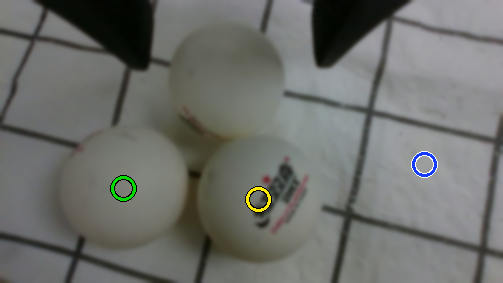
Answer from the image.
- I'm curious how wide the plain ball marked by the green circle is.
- 38 millimeters
